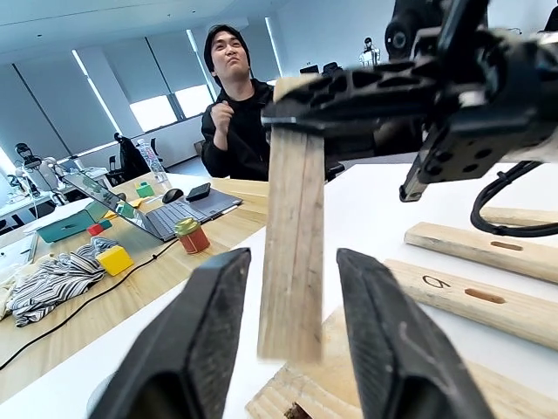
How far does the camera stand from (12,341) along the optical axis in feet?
1.558

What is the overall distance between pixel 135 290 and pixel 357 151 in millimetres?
521

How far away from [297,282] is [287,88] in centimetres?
9.3

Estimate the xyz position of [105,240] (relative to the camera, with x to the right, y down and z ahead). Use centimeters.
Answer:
(-48.8, 2.8, 70.8)

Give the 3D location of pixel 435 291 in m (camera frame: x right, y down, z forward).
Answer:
(0.152, 0.063, 0.273)

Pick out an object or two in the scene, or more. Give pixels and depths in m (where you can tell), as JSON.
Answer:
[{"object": "bar", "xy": [292, 253], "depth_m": 0.114}, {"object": "wooden desk", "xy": [141, 301]}]

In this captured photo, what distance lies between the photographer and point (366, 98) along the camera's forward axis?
114mm

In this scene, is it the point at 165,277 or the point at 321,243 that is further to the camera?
the point at 165,277

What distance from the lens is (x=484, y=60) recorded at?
4.26 inches

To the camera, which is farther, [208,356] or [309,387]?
[309,387]

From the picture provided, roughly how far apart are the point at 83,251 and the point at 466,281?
813mm

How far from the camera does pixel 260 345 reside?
0.106 m

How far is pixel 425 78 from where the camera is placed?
4.51 inches

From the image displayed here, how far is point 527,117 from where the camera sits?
102 mm

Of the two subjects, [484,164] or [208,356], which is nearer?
[208,356]

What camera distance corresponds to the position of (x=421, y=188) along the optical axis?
15.0 centimetres

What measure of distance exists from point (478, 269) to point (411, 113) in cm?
26.5

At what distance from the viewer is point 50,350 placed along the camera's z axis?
1.386 ft
